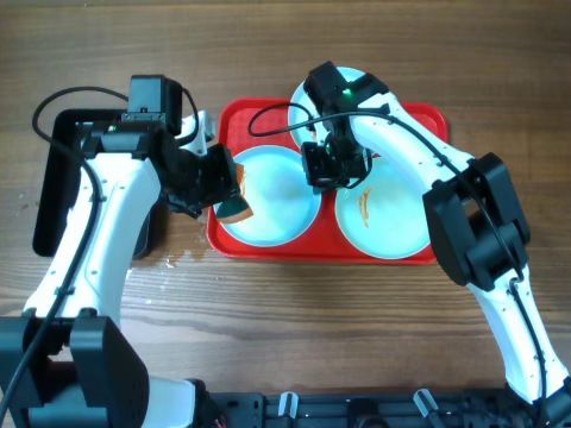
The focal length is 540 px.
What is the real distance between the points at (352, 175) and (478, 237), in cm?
31.9
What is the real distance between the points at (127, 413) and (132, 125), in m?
0.279
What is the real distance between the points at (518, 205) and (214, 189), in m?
0.378
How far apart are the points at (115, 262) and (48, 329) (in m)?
0.074
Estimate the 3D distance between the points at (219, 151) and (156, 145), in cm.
16.4
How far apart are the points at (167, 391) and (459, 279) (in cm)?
35.0
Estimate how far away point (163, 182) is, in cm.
57.3
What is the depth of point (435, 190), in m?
0.555
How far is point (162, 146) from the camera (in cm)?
55.6
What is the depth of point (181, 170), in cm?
64.7
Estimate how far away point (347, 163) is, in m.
0.824
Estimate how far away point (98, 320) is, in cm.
41.1
